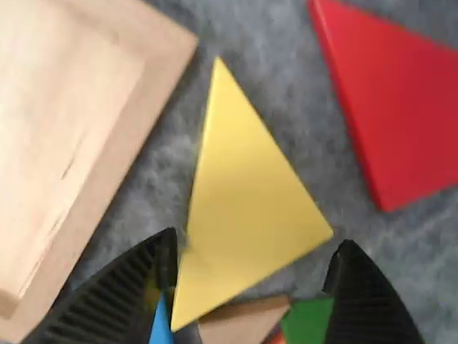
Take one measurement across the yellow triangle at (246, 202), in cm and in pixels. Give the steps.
Real size ≈ 4.2 cm
Endpoints: (191, 193), (322, 215)
Size in the image = √((322 − 191)² + (215 − 193)²) = 133 px
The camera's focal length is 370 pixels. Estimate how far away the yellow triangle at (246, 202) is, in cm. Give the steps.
Distance = focal length × real size / size in the image = 370 × 4.2 / 133 = 11.7 cm
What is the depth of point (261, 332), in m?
0.139
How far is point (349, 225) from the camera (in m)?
0.130
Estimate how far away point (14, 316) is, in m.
0.131
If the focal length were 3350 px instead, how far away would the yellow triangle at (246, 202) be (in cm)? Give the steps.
Distance = focal length × real size / size in the image = 3350 × 4.2 / 133 = 105.8 cm
